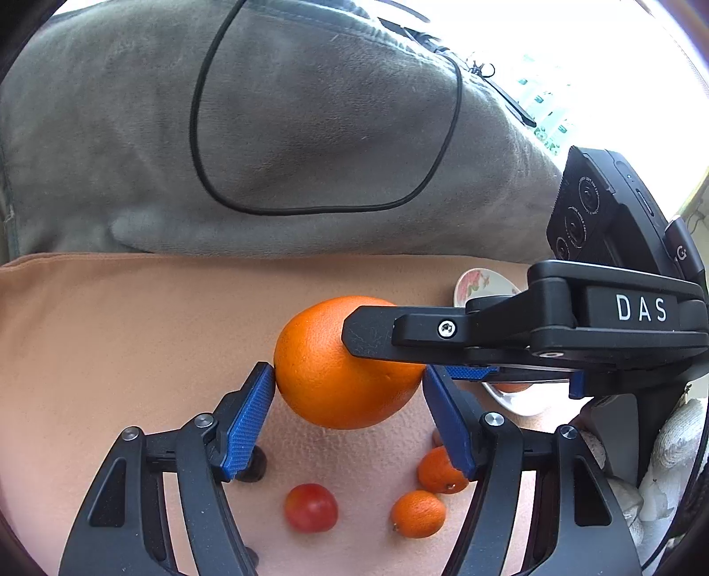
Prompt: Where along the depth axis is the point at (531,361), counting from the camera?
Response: Roughly 0.064 meters from the viewpoint.

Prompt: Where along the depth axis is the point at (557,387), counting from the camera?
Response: Roughly 0.288 meters from the viewpoint.

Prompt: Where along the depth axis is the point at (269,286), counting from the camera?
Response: Roughly 0.203 meters from the viewpoint.

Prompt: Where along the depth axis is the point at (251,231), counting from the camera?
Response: Roughly 0.200 meters from the viewpoint.

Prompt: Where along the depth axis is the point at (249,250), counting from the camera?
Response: Roughly 0.208 meters from the viewpoint.

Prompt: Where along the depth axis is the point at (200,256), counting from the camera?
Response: Roughly 0.190 meters from the viewpoint.

